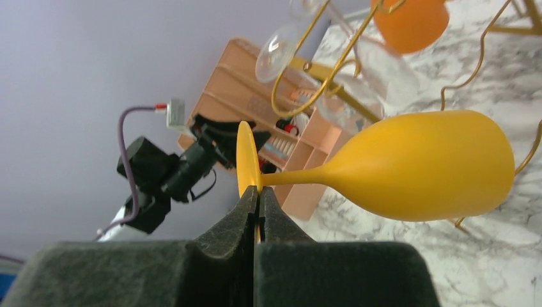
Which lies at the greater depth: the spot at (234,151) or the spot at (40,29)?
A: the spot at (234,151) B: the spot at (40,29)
B: the spot at (40,29)
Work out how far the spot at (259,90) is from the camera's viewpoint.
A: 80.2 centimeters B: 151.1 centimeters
A: 80.2 centimeters
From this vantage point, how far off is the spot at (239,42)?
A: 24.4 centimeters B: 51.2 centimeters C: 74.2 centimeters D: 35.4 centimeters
C: 74.2 centimeters
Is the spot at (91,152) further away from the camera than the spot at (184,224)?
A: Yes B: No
B: No
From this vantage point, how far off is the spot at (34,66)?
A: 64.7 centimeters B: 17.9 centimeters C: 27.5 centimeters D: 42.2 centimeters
A: 64.7 centimeters
